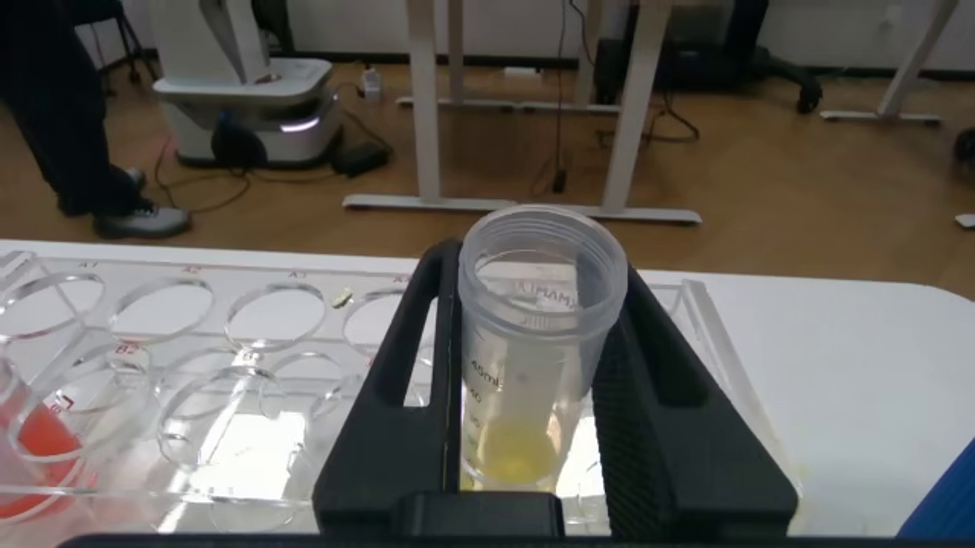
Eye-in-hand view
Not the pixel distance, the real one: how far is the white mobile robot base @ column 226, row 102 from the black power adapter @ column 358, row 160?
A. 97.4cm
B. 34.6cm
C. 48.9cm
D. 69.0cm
C
